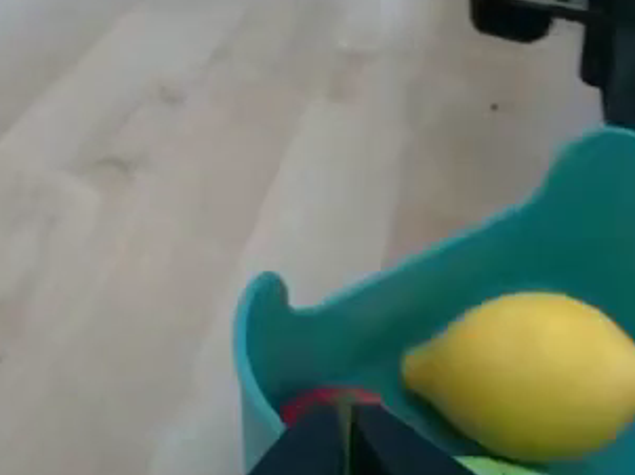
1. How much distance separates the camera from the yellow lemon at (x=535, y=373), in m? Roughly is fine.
0.16 m
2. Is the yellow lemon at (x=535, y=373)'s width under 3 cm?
nope
